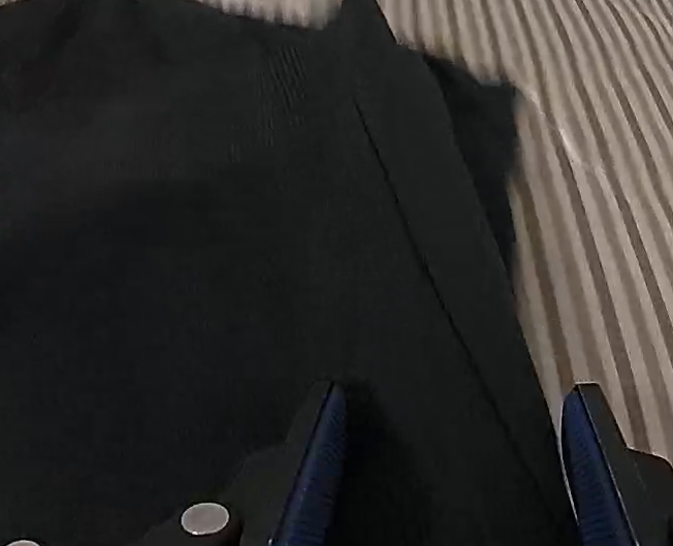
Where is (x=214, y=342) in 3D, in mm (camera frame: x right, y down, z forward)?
(-31, 17, 158)

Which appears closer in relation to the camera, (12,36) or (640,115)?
(640,115)

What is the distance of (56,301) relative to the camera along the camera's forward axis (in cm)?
16.5

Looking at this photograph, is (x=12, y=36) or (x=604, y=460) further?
(x=12, y=36)

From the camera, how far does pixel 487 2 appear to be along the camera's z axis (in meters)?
0.27

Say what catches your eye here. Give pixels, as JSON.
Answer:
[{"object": "long folded strip", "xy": [442, 196]}]

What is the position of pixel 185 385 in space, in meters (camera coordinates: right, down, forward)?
(-0.037, 0.027, 0.152)

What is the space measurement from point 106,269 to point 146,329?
0.02 metres

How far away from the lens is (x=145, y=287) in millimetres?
168

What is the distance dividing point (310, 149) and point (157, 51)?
89mm

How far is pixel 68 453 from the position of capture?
0.14 meters

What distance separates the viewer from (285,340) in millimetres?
156

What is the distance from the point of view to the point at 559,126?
0.727 feet

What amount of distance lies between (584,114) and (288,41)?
118mm

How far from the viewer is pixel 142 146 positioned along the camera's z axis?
0.652 ft

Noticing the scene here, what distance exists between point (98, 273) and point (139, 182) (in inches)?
1.30

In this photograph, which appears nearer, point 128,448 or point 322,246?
point 128,448

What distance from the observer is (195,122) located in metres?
0.20
